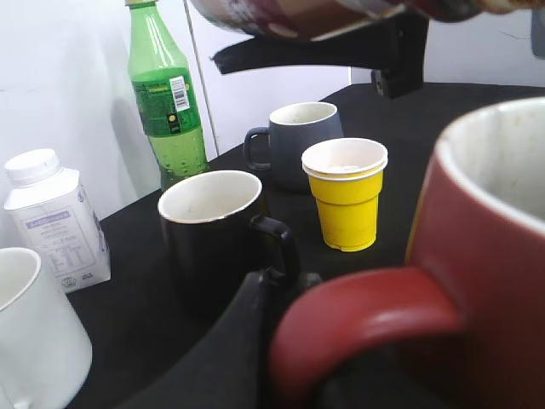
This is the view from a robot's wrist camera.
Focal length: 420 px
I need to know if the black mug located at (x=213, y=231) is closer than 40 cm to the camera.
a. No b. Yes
b.
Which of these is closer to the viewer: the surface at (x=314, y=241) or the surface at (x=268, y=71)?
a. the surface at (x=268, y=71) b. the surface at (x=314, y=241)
b.
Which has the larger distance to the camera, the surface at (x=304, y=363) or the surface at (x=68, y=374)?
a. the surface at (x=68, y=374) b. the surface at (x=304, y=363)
a.
